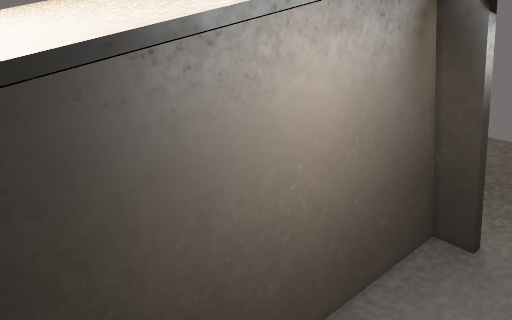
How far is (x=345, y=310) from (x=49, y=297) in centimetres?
156.1

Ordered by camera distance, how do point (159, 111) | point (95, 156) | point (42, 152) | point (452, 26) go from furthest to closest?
1. point (452, 26)
2. point (159, 111)
3. point (95, 156)
4. point (42, 152)

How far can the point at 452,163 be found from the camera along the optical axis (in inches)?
100.58

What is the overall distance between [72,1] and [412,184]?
7.995 feet

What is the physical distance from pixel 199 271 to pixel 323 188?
2.313ft

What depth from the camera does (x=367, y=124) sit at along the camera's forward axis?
7.185 feet

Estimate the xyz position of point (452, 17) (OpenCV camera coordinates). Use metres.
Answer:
(0.977, -0.709, 2.232)

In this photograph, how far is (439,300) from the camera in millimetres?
2394

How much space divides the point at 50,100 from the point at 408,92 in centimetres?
173.1

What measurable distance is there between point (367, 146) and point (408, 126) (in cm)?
32.9

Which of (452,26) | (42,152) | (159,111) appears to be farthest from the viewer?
(452,26)

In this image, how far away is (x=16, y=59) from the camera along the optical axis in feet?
3.216

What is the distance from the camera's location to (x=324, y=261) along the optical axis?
89.25 inches

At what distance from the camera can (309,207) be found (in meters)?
2.092

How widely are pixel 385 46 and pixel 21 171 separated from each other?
1.632 metres

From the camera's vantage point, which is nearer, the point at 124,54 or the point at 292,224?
the point at 124,54

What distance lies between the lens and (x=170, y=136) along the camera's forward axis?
61.41 inches

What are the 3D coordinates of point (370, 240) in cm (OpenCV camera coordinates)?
(62.9, 44.2, 246.6)

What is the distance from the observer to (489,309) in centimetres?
228.9

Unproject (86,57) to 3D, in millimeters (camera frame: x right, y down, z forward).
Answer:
(-403, -244, 1066)

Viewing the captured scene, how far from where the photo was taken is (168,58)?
4.858 feet

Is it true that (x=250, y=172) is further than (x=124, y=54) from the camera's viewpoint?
Yes

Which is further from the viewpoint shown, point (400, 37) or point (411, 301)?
point (411, 301)
